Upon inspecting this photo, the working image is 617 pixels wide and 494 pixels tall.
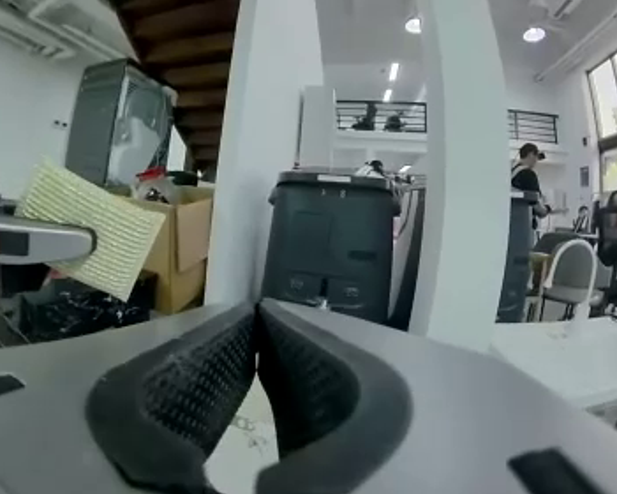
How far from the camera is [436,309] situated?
839 millimetres

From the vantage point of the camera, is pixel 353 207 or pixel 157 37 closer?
pixel 353 207

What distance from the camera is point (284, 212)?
119.5cm

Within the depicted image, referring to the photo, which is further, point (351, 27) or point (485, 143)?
point (351, 27)

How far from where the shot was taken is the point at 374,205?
1.145 m

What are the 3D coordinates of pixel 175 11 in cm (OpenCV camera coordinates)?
(-107.2, -192.7, 147.0)

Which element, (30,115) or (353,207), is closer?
(353,207)

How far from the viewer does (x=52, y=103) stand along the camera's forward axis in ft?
6.480

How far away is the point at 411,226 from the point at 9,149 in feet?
12.720

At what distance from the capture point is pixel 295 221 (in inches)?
46.58

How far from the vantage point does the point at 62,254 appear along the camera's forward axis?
0.556 ft

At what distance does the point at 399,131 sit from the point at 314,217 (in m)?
5.727

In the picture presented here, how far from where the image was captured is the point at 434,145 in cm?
87.6

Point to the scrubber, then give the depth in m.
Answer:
(122, 244), 0.217 m

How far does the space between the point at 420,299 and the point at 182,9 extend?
2578mm

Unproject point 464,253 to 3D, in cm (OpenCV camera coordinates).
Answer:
(47.4, 3.7, 80.3)

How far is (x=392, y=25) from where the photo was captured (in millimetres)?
3740

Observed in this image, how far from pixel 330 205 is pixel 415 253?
59.1cm
